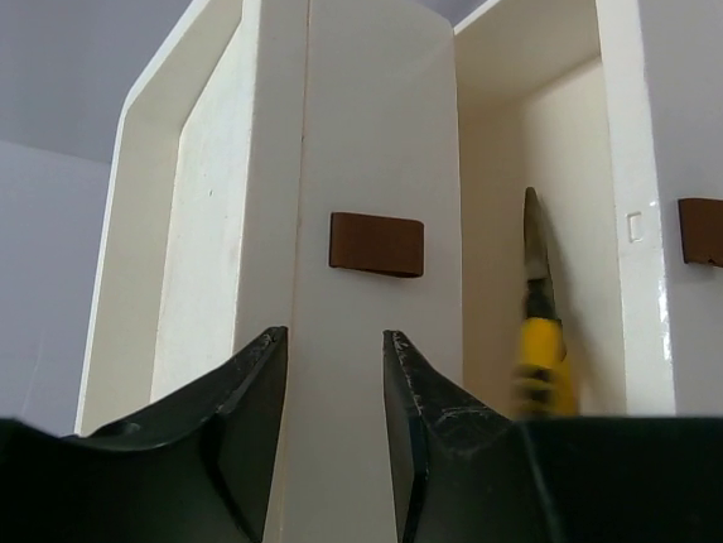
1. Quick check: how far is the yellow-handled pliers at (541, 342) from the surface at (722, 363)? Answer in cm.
About 7.6cm, straight-line.
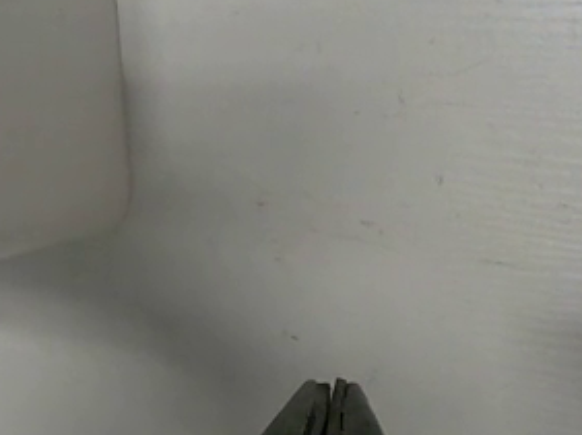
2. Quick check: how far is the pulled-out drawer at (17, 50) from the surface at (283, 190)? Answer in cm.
About 10.6cm, straight-line.
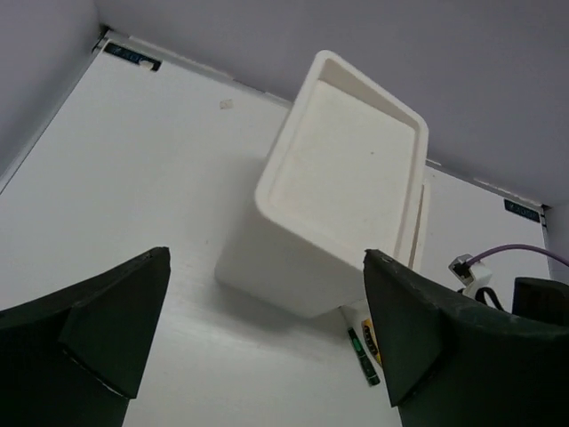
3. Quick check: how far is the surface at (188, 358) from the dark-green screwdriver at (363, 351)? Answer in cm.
About 29.0cm, straight-line.
